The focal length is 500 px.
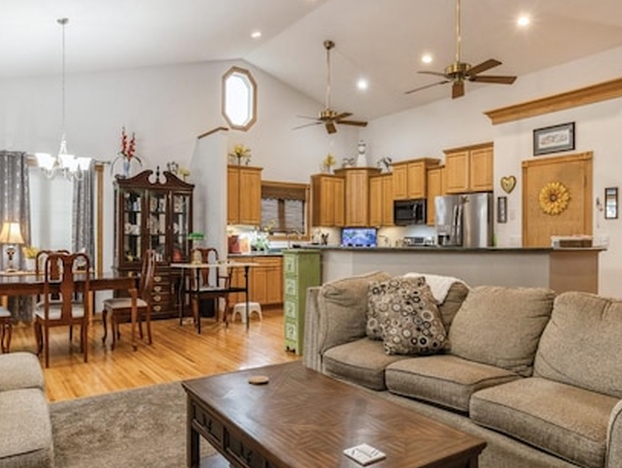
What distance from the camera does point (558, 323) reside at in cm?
261

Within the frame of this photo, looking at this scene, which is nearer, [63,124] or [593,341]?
[593,341]

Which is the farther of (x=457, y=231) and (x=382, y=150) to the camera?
(x=382, y=150)

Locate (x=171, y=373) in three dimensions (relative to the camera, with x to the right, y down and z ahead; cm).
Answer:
(-118, 118, 406)

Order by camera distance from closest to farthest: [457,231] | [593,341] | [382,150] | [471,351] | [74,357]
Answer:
[593,341], [471,351], [74,357], [457,231], [382,150]

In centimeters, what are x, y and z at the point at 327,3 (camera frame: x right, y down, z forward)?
(19, -284, 637)

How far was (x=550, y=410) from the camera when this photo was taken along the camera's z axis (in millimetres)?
2025

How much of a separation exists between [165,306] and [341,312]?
430 centimetres

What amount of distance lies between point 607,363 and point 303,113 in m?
7.33

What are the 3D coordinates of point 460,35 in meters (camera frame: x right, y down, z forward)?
(1.80, -2.40, 6.38)

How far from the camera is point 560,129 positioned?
236 inches

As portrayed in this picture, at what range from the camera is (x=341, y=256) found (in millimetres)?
4887

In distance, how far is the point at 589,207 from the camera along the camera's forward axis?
5742mm

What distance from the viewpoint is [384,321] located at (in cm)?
307

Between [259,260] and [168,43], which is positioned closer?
[168,43]

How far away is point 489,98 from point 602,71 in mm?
1579

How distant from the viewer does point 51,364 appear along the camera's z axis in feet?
14.1

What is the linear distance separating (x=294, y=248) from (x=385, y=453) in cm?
354

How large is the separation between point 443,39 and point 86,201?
16.8 feet

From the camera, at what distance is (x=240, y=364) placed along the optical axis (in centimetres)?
443

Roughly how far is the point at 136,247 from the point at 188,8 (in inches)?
130

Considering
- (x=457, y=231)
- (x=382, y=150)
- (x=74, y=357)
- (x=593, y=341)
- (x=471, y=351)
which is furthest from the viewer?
(x=382, y=150)

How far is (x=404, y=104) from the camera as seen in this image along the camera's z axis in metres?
8.57
